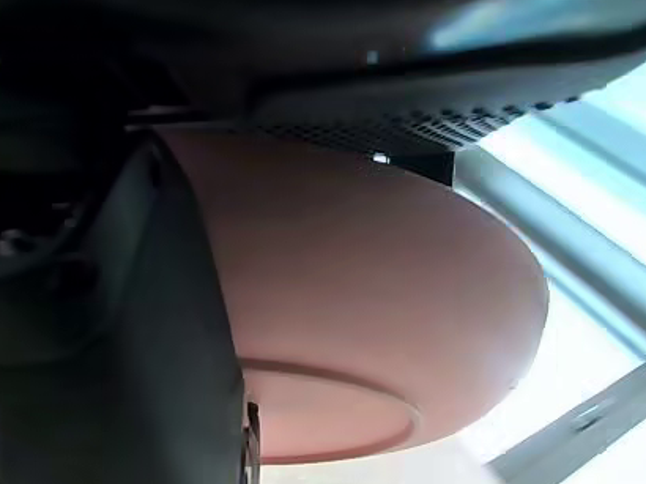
Say whether point column 470, row 473 sits closer to the lens than point column 334, row 342 does.
no

I need to know if the pink dish at column 399, row 295 is closer than 20 cm to the camera.
yes

